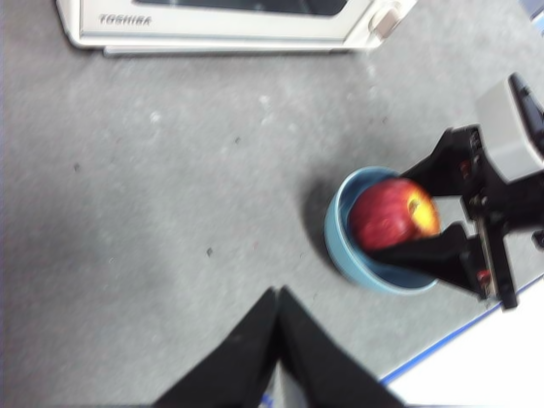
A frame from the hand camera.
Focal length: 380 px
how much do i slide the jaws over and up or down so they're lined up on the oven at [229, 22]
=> 4.8 cm to the left, 10.4 cm up
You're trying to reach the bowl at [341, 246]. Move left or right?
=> right
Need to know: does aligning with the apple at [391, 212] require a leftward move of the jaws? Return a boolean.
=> false
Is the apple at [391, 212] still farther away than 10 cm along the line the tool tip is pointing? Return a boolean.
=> true
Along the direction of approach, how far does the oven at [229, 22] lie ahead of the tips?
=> 30.5 cm
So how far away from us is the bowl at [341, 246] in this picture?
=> 33.6 cm
